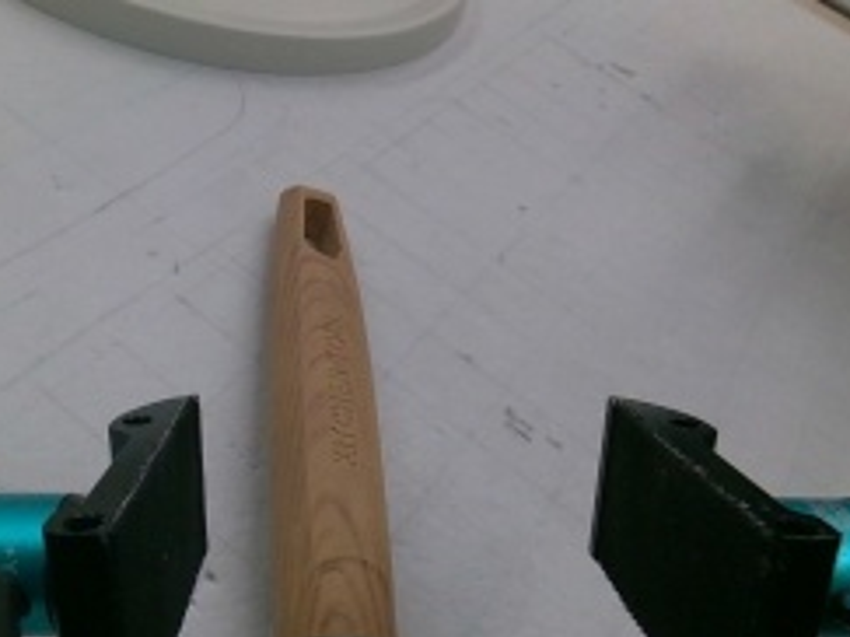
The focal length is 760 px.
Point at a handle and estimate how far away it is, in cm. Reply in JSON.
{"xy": [330, 533], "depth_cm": 13.3}
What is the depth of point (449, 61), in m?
0.27
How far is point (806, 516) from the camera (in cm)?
7.3
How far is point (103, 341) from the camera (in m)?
0.17
